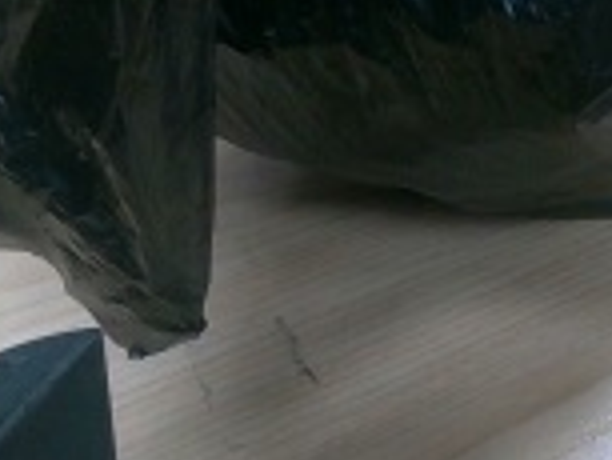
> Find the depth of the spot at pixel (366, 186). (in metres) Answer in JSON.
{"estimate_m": 0.222}
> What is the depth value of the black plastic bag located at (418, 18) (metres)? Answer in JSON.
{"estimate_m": 0.119}
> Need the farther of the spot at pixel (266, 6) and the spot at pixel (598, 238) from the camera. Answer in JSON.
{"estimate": "spot at pixel (598, 238)"}
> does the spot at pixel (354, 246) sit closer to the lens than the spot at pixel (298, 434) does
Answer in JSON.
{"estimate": false}
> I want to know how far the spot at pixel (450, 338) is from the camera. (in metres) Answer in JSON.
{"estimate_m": 0.187}
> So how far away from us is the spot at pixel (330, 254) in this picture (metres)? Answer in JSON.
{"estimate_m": 0.209}
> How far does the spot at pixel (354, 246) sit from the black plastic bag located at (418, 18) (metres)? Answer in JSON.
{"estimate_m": 0.096}
